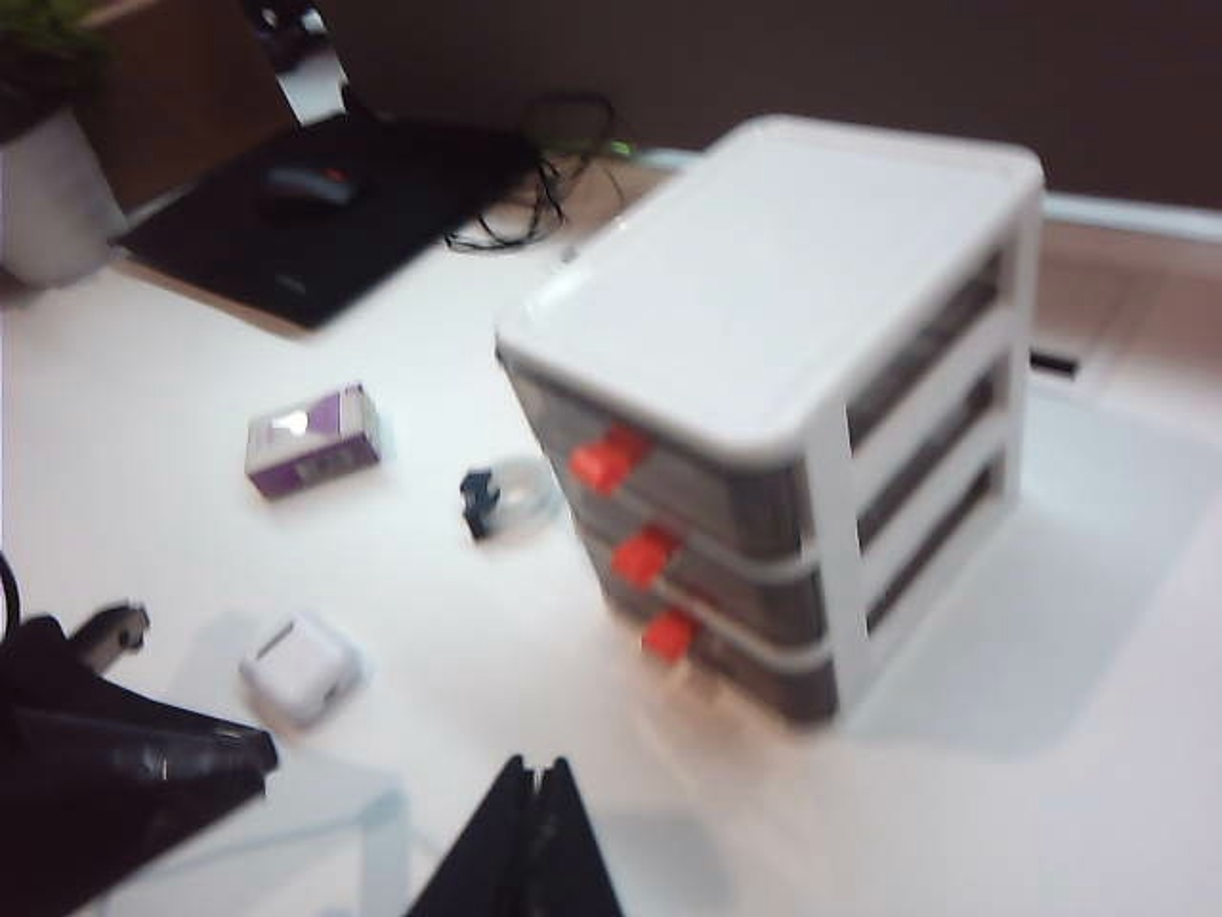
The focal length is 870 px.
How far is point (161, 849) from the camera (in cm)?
21.7
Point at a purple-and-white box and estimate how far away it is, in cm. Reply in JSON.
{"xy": [316, 440], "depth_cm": 52.1}
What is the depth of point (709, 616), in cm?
32.8
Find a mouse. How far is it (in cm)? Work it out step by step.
Pixel: (294, 190)
Opposite edges: (260, 191), (359, 191)
Span in the image = 359 − 260 = 99 px
Physical span ≈ 9.6 cm
Depth = focal length × physical span / span in the image = 870 × 9.6 / 99 = 84.4 cm
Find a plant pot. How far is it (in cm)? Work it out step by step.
Pixel: (62, 218)
Opposite edges: (12, 140), (80, 276)
Span in the image = √((80 − 12)² + (276 − 140)²) = 152 px
Physical span ≈ 13.9 cm
Depth = focal length × physical span / span in the image = 870 × 13.9 / 152 = 79.6 cm
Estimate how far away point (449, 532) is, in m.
0.477
